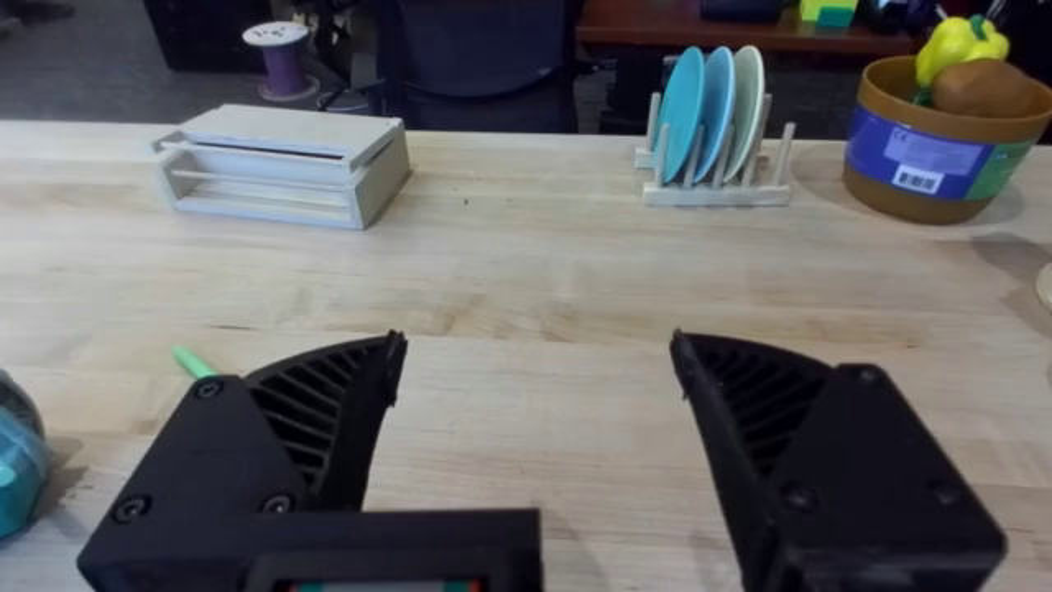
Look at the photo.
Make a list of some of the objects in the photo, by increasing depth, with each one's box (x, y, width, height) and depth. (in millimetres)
- green marker: [173, 345, 44, 35], 378 mm
- brown potato: [932, 59, 104, 59], 466 mm
- white plate: [723, 46, 43, 137], 471 mm
- blue plate: [694, 48, 41, 135], 479 mm
- yellow bell pepper: [916, 15, 93, 74], 485 mm
- blue plate: [651, 48, 54, 135], 503 mm
- white wooden box: [153, 105, 258, 125], 513 mm
- wooden dish rack: [634, 92, 162, 115], 529 mm
- brown plastic pot: [843, 56, 209, 168], 543 mm
- black office chair: [370, 0, 210, 133], 1395 mm

